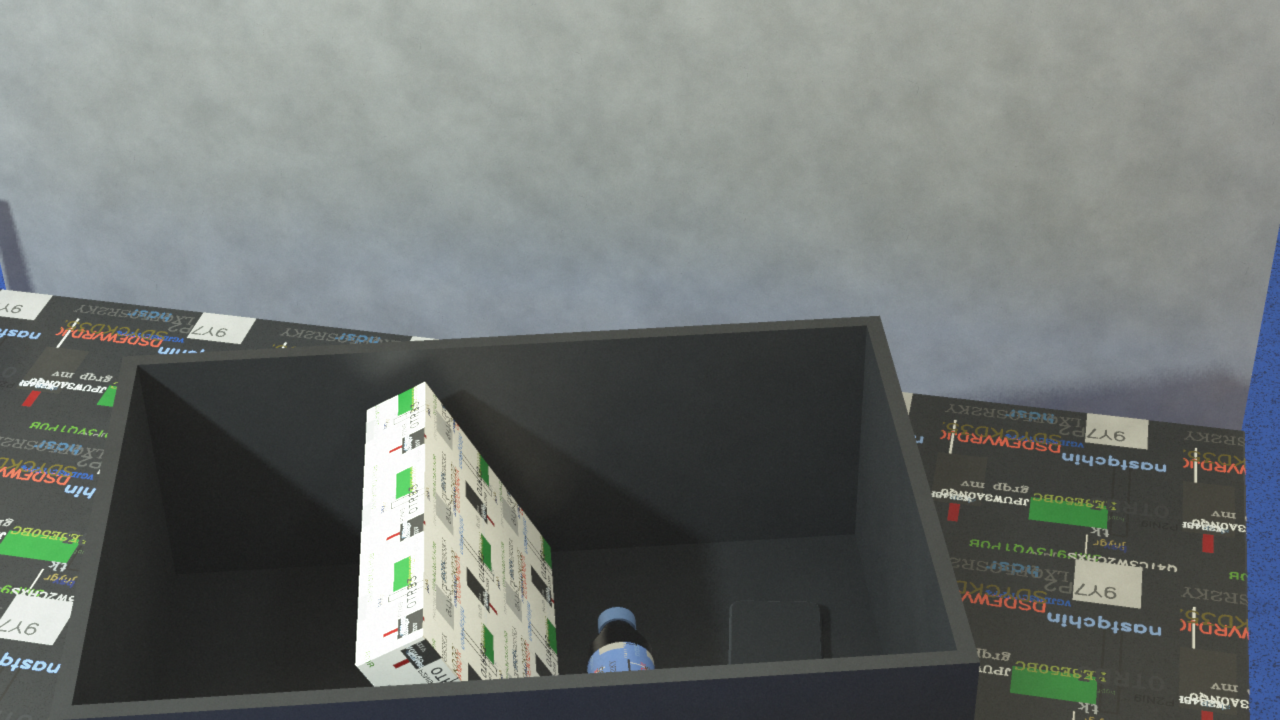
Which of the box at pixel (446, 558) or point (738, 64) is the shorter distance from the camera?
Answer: That's the box at pixel (446, 558).
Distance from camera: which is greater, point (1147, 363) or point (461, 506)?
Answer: Point (1147, 363), by depth.
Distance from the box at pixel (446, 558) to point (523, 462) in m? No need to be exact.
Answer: Around 0.2 meters, point to point.
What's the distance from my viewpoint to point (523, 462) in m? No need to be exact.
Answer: Somewhere near 1.8 meters.
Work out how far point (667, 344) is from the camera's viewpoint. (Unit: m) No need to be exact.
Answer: It's 1.7 meters away.
